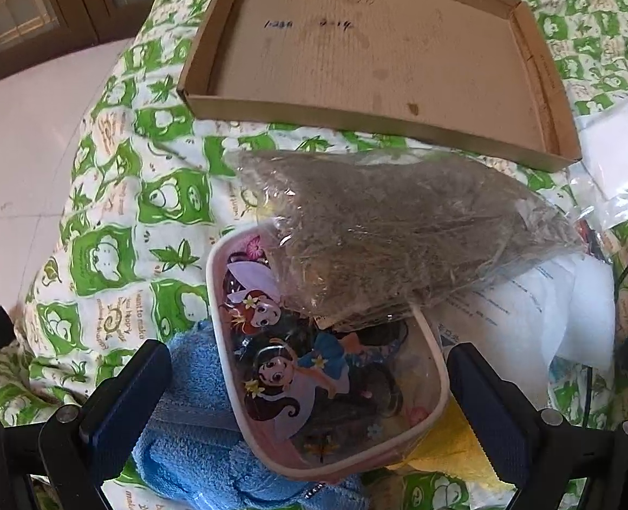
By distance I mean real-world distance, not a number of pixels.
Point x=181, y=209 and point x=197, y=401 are 104 millimetres apart.
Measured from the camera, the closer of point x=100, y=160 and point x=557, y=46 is point x=100, y=160.
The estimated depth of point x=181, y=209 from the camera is 167 millimetres.
